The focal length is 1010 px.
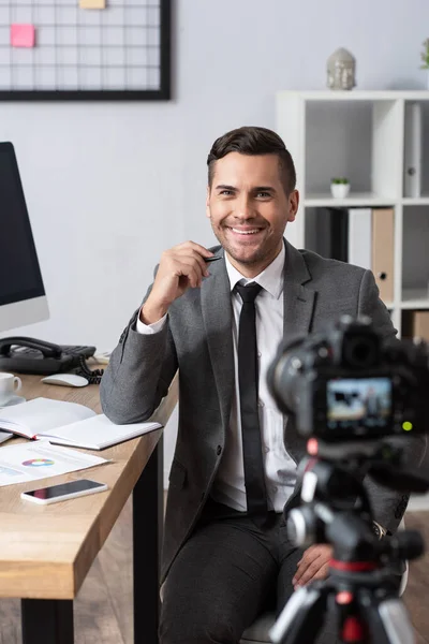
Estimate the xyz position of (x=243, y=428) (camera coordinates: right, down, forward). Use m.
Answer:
(0.06, 0.21, 1.96)

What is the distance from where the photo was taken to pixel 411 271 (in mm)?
3912

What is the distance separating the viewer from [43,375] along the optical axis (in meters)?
2.32

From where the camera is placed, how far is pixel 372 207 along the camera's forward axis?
3590 mm

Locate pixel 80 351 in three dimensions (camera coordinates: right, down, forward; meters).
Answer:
(-0.32, 0.07, 2.44)

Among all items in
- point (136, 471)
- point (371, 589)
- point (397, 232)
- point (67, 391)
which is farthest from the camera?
point (397, 232)

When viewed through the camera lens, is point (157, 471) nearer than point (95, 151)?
Yes

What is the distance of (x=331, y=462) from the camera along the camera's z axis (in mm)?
970

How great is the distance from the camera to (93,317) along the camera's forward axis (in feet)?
12.4

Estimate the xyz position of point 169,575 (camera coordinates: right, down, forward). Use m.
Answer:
(-0.08, 0.47, 1.86)

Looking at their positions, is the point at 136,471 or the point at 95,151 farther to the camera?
the point at 95,151

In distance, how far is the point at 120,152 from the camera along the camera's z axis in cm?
371

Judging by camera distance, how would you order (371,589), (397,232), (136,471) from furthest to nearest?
(397,232) > (136,471) > (371,589)

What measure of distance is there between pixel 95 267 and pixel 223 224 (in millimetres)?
1825

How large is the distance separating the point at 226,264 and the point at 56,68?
1.88 m

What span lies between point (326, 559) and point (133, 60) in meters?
2.39

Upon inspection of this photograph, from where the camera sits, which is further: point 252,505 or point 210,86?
point 210,86

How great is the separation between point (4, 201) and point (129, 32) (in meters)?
1.60

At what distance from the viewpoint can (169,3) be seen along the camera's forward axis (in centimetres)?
362

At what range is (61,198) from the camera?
12.2ft

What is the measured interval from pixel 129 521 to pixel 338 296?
5.81 ft

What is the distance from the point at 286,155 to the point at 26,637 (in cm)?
112

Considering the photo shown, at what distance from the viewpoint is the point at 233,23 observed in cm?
368
